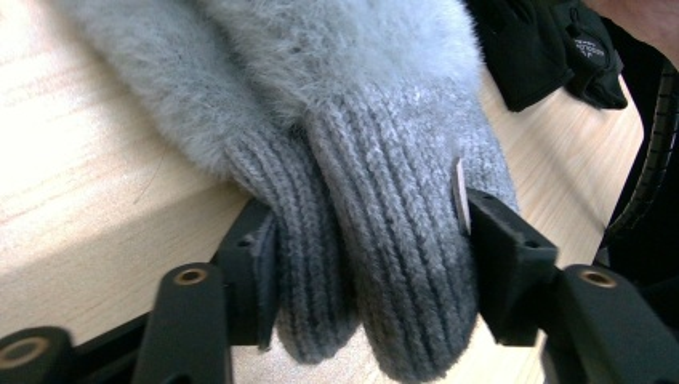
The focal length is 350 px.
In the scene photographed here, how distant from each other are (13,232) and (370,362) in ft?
0.373

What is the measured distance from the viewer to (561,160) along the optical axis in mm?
248

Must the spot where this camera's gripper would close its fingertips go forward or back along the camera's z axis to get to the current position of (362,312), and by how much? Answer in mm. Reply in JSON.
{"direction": "back", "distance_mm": 29}

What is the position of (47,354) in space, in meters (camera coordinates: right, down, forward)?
(-0.042, 0.023, 0.049)

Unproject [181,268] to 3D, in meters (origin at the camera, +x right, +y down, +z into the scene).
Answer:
(-0.031, 0.015, 0.067)

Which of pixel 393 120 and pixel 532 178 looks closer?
pixel 393 120

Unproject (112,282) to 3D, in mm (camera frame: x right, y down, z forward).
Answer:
(-59, 24, 90)

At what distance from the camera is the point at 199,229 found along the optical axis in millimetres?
105

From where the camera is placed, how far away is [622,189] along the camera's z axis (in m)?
0.301

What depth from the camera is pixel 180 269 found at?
0.067m

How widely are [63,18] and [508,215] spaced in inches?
5.07

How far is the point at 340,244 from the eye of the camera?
0.086 meters

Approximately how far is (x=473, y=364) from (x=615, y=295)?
114 mm

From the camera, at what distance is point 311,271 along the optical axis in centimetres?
8.4

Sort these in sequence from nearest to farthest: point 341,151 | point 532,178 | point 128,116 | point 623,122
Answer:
1. point 341,151
2. point 128,116
3. point 532,178
4. point 623,122

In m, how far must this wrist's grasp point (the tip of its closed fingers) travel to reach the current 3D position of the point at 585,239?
0.211

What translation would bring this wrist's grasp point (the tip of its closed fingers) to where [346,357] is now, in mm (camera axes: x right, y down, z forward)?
(-7, 52, 10)

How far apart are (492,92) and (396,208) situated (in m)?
0.172

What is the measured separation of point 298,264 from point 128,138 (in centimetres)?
6.2

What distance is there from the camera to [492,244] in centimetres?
7.7

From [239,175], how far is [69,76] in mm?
56

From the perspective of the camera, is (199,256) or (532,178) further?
(532,178)

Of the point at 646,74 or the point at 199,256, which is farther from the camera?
the point at 646,74

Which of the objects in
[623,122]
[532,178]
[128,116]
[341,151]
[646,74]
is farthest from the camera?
[646,74]

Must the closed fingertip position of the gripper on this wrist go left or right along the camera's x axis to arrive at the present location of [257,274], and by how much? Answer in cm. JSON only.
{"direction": "left", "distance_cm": 2.6}

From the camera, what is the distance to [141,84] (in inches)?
3.32

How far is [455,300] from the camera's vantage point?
0.078m
